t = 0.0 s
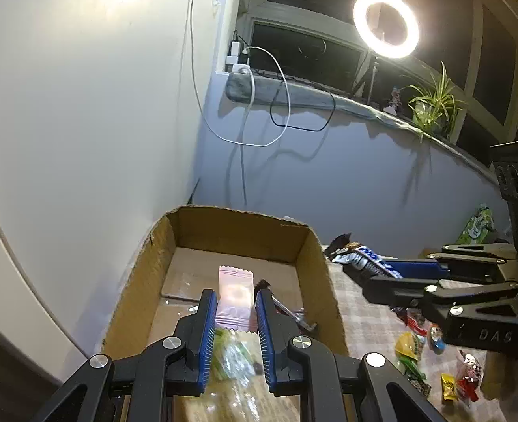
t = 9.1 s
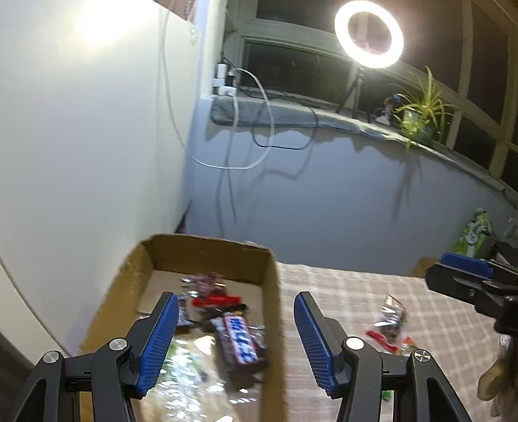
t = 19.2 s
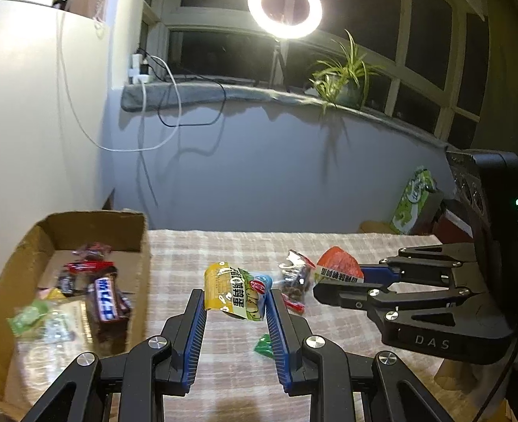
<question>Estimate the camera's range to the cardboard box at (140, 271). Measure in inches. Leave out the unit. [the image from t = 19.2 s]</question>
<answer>8.1</answer>
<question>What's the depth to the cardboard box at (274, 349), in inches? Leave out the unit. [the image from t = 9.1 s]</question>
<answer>8.0</answer>
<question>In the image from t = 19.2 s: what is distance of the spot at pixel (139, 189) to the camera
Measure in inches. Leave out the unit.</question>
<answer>28.5</answer>
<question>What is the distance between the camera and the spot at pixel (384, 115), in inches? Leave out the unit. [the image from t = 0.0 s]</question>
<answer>24.3</answer>
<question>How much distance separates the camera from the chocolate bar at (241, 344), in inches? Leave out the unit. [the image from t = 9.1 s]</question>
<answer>7.9</answer>
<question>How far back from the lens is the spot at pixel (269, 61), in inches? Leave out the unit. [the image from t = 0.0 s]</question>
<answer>48.0</answer>
